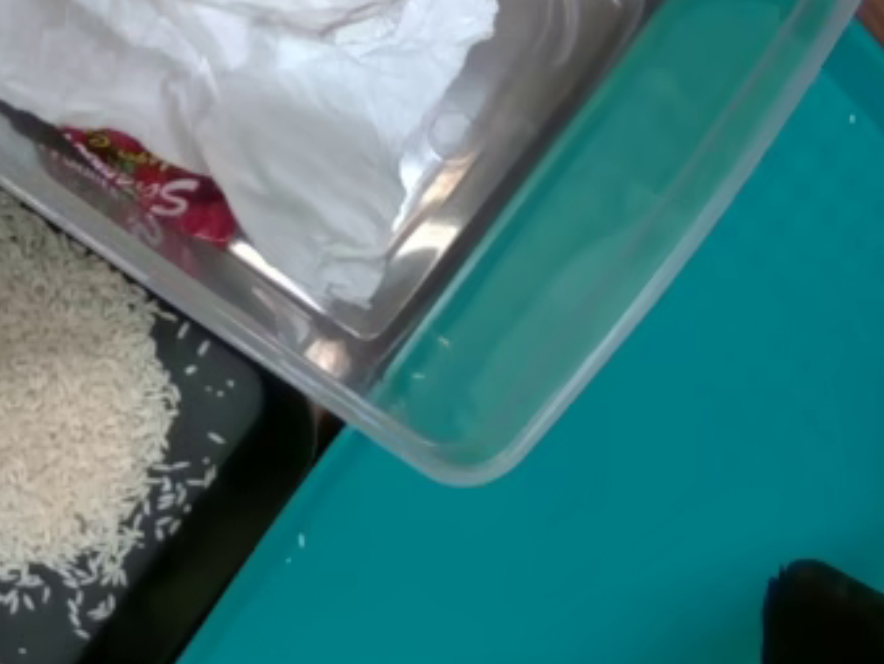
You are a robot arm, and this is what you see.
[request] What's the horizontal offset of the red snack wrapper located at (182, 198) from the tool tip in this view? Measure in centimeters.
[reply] 5.3 to the left
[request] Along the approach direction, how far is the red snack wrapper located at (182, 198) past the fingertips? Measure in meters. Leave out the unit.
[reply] 0.171
